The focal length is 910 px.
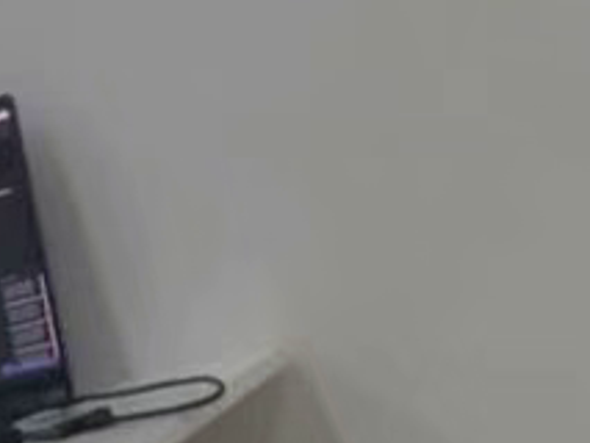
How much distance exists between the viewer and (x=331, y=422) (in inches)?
30.48

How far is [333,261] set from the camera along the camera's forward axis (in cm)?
76.1

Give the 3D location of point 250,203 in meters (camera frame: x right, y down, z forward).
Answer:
(-0.033, -0.013, 0.784)

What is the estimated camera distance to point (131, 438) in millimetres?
584

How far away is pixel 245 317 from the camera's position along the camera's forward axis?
2.607 feet

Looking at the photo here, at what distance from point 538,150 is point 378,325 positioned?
0.19m

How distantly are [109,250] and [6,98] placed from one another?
5.82 inches

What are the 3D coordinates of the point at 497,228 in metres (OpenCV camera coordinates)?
(0.160, 0.005, 0.709)

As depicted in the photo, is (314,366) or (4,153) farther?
(4,153)

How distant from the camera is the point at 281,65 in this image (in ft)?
2.51

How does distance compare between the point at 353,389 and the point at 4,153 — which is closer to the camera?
the point at 353,389

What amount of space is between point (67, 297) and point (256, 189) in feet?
0.67

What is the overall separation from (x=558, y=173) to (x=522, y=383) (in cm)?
17.1

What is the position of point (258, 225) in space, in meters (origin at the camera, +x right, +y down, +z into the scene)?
(-0.026, 0.005, 0.783)

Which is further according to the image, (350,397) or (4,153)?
(4,153)

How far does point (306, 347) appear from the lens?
30.57 inches

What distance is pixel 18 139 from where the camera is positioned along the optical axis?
833mm

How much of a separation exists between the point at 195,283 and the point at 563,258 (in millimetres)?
314

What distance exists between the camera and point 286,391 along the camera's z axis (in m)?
0.79

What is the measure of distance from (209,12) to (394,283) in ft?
0.86

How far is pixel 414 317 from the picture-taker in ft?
2.43
